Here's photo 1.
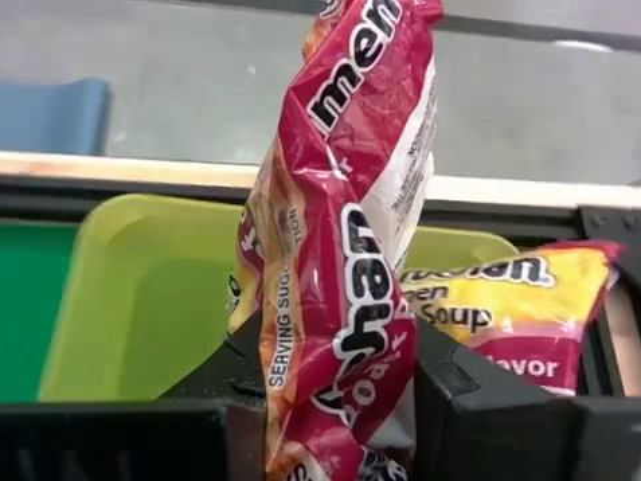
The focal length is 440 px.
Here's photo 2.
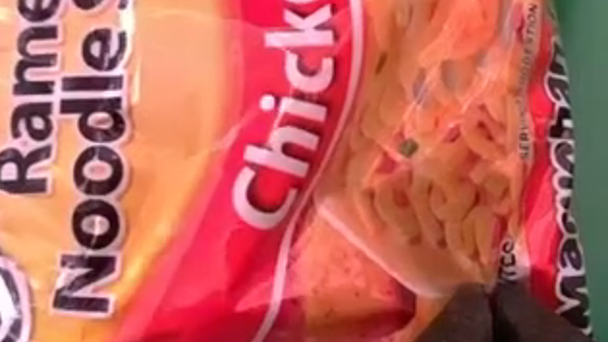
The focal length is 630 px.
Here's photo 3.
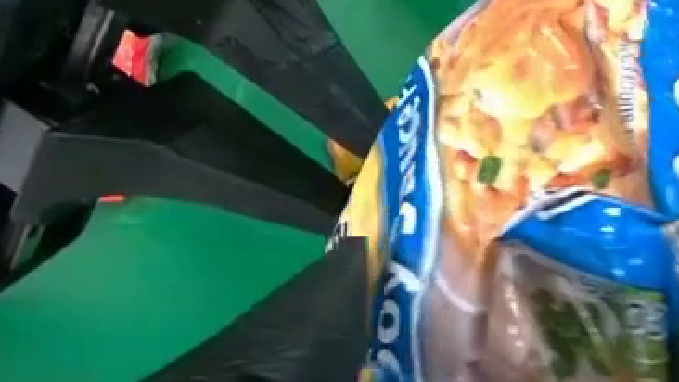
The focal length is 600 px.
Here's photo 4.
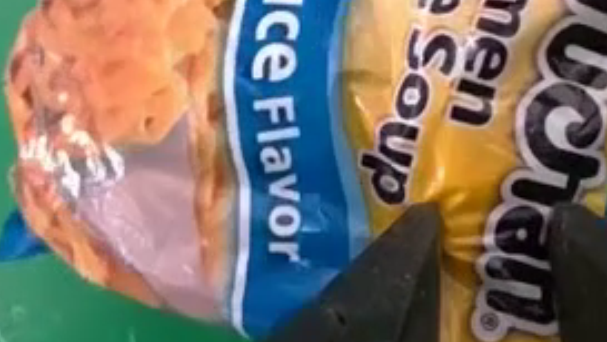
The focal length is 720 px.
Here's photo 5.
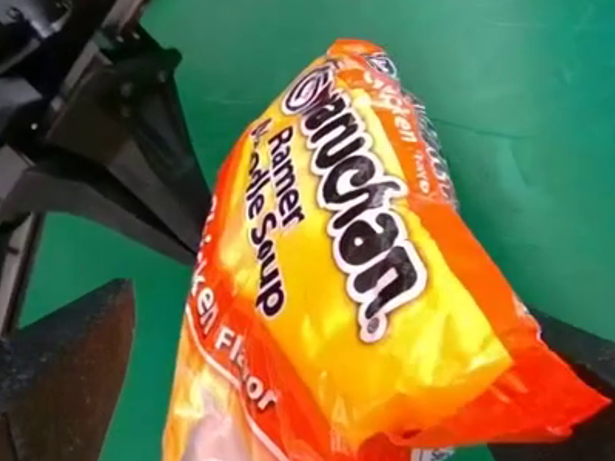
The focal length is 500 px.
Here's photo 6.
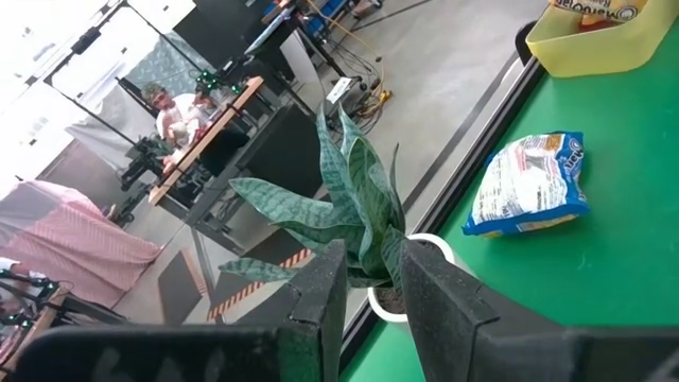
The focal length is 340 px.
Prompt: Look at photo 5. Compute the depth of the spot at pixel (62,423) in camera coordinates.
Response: roughly 7.0 centimeters

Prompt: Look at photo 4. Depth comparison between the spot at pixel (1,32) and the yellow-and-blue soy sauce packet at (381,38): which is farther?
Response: the spot at pixel (1,32)

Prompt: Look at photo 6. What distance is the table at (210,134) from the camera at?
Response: roughly 252.8 centimeters

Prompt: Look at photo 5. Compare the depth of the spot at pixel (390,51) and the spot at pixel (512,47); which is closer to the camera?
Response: the spot at pixel (512,47)

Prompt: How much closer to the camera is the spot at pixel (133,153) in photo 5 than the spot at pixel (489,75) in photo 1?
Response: 128.9 centimeters

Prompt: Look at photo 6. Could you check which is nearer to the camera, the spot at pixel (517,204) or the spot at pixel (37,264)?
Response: the spot at pixel (517,204)

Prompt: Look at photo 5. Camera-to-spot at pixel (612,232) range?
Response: roughly 12.2 centimeters

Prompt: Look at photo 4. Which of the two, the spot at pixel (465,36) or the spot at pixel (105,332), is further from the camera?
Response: the spot at pixel (105,332)

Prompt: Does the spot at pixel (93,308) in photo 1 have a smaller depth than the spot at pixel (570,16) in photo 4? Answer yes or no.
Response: no

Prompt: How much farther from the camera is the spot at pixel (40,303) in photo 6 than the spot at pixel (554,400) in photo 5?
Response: 266.8 centimeters

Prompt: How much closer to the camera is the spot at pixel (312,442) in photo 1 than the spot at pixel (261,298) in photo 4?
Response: 5.5 centimeters

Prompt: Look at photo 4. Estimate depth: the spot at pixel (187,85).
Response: roughly 12.4 centimeters

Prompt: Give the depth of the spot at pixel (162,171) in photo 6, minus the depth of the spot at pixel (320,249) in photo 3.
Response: 248.4 centimeters

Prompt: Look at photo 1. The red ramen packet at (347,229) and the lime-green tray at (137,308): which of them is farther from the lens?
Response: the lime-green tray

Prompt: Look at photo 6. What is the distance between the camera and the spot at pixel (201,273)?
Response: roughly 324.4 centimeters

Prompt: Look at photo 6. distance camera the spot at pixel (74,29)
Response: roughly 329.9 centimeters

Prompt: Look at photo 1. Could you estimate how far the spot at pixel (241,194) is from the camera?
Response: roughly 24.2 centimeters

